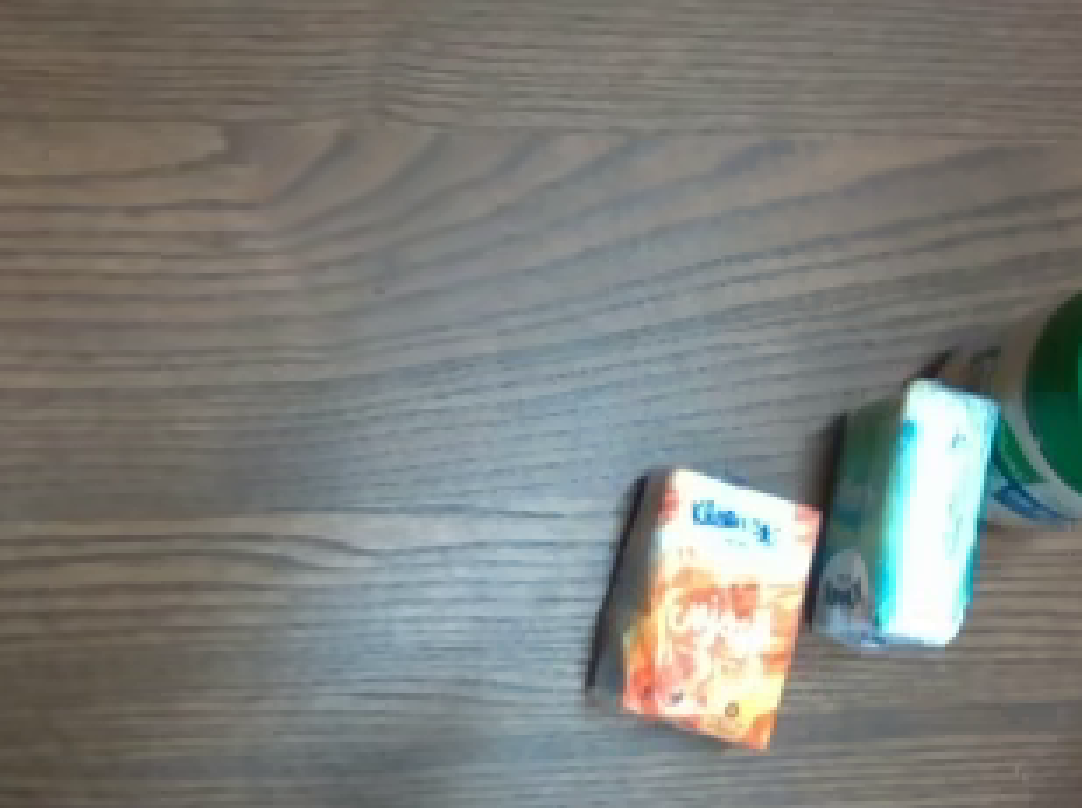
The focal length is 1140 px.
Is the pale green packet narrow enough to fit in a gripper that opens to 2.4 centimeters? Reply YES or NO.
NO

which way must the pale green packet travel sideways to end up centred in the photo?
left

